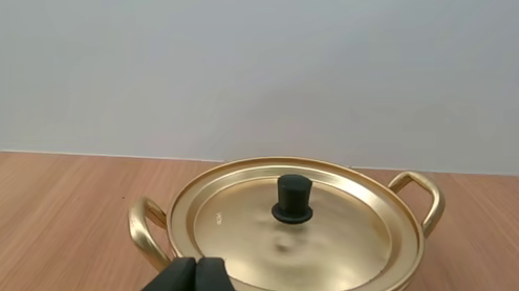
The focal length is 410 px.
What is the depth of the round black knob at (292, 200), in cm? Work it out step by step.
Actual size: about 3.2 cm
Edges: (292, 174), (292, 223)
Apparent size = 223 - 174 = 49 px
Distance = focal length * actual size / apparent size = 410 * 3.2 / 49 = 26.8 cm
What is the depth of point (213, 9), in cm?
41.9
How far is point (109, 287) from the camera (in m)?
0.313
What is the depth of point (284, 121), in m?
0.476
